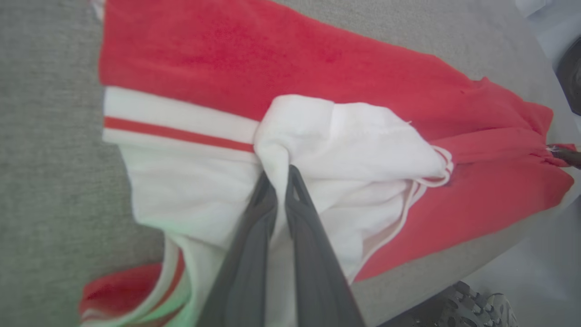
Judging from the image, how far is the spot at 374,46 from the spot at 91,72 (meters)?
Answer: Estimated: 0.162 meters.
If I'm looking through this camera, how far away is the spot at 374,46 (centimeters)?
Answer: 15.4 centimeters from the camera.
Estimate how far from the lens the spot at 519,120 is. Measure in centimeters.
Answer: I'd estimate 20.9 centimeters.
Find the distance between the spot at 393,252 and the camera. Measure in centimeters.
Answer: Maybe 15.3 centimeters.
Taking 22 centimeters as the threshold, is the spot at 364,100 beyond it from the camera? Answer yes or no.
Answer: no
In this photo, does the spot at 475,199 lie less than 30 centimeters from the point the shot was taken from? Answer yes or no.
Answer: yes
